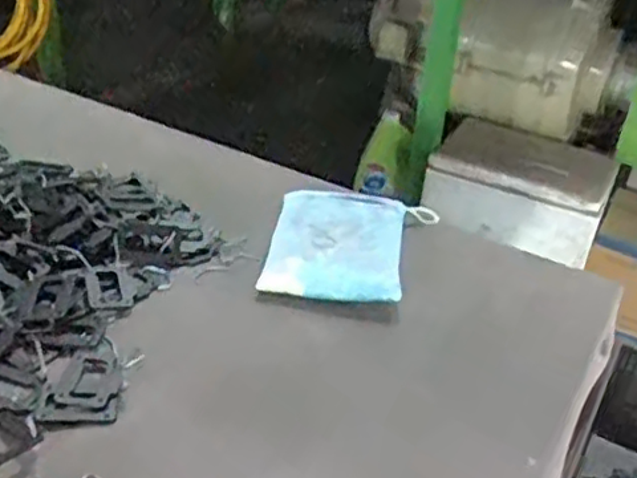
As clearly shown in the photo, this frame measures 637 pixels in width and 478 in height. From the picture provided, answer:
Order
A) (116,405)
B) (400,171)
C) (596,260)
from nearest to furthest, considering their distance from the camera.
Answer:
(116,405) → (596,260) → (400,171)

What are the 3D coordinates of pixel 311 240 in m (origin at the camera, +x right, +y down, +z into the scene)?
(-0.006, 0.002, 0.686)

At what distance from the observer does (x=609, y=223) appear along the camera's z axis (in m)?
1.683

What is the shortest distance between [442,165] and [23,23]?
118.1 cm

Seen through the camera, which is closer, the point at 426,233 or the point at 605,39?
the point at 426,233

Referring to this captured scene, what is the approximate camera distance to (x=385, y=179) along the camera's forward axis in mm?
1943

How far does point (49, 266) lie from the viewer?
0.630 metres

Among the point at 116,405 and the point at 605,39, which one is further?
the point at 605,39

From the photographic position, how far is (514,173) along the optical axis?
1.686 meters

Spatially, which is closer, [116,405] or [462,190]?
[116,405]

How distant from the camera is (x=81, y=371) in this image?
1.784 ft

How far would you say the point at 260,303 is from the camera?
2.083 feet

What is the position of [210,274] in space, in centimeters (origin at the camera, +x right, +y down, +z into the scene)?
(-9.4, 3.1, 67.3)

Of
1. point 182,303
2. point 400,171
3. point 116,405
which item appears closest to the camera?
point 116,405

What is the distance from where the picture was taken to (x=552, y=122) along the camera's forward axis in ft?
6.511

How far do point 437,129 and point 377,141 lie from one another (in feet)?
0.770

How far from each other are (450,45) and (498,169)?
0.292 m

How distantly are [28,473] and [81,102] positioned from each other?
562 millimetres

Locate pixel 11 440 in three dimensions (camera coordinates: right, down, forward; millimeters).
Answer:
(-193, 127, 492)

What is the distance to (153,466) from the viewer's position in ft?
1.667

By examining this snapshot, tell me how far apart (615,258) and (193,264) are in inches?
51.33

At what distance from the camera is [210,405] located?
0.566 meters

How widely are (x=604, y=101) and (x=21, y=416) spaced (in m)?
1.768
